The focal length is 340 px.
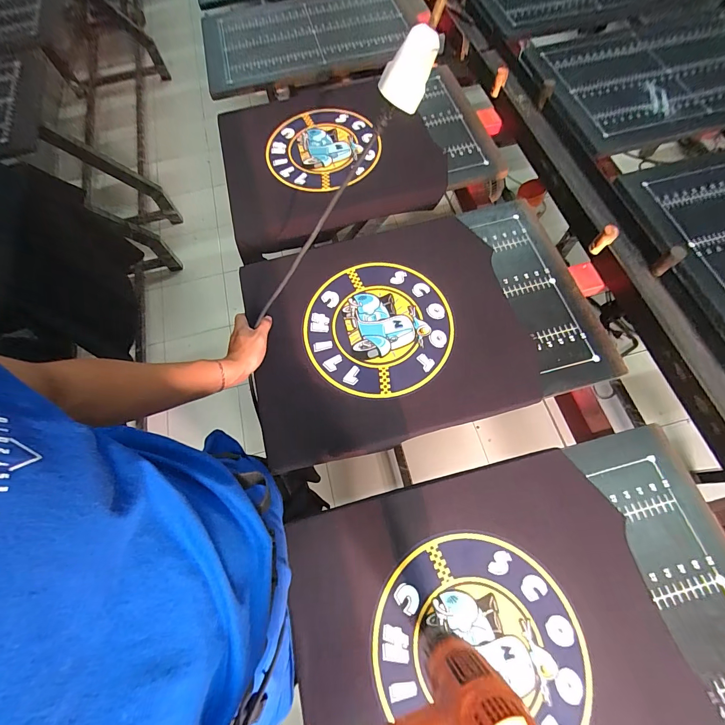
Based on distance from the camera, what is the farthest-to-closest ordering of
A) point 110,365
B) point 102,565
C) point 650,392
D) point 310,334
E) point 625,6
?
point 650,392 → point 625,6 → point 310,334 → point 110,365 → point 102,565

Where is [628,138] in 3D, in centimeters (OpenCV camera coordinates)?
(61.3, -51.6, 79.2)

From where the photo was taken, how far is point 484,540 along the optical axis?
482 mm

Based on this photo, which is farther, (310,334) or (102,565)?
(310,334)

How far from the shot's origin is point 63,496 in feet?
0.680

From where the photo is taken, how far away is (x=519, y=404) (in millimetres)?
553

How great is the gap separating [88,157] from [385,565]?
2.210m

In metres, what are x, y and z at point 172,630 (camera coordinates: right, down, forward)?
(-0.142, 0.200, 0.257)

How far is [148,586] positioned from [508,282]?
25.91 inches

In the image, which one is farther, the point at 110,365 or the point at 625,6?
the point at 625,6

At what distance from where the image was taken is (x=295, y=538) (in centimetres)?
49.5

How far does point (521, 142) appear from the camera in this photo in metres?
0.922

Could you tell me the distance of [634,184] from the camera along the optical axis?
0.719 meters

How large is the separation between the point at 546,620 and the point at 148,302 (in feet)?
7.018

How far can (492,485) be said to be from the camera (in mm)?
506

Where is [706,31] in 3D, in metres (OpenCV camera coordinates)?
(0.911, -0.877, 0.912)

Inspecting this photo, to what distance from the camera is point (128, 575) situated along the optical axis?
24.8 centimetres

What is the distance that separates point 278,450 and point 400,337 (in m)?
0.279

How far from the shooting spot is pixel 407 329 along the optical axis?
611 mm

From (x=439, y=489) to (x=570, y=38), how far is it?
1.201 meters

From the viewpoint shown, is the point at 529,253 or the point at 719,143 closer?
the point at 529,253

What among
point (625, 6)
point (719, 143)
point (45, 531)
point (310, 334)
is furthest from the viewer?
point (625, 6)

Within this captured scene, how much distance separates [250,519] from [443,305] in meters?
0.464
